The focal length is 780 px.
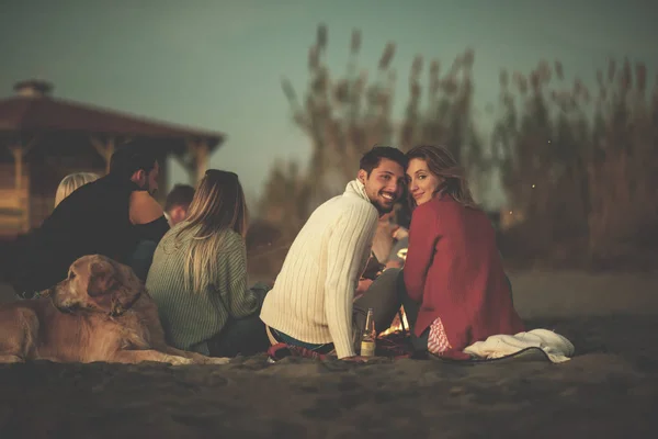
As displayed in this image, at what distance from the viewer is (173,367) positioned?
4.38 metres

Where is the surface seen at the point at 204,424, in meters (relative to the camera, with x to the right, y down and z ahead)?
(-0.50, 0.83, 3.17)

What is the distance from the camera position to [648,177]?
41.7 feet

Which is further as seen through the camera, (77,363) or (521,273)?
(521,273)

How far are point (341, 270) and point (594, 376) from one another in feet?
4.59

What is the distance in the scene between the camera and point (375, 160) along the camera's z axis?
15.5 feet

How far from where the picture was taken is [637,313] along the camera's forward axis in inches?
307

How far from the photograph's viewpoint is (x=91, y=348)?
4.63m

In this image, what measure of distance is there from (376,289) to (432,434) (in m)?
1.84

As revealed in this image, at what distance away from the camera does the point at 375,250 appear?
292 inches

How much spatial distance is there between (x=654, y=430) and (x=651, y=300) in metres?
6.46

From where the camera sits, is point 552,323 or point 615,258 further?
point 615,258

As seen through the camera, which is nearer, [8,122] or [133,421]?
[133,421]

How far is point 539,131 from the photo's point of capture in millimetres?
13336

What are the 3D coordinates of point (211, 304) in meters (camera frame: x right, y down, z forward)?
(-0.73, 0.53, 4.85)

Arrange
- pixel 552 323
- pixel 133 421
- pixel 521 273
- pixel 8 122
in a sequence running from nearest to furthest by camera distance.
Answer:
pixel 133 421 < pixel 552 323 < pixel 521 273 < pixel 8 122

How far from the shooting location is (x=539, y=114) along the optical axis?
13398 millimetres

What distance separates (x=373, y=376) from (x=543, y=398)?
85 cm

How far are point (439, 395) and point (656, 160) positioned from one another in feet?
34.5

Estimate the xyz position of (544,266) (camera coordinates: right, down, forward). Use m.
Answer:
(3.59, 0.78, 13.06)

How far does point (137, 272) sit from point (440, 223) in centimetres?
220

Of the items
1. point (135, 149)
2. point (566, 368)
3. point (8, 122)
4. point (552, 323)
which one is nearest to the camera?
point (566, 368)

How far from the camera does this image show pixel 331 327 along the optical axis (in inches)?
169
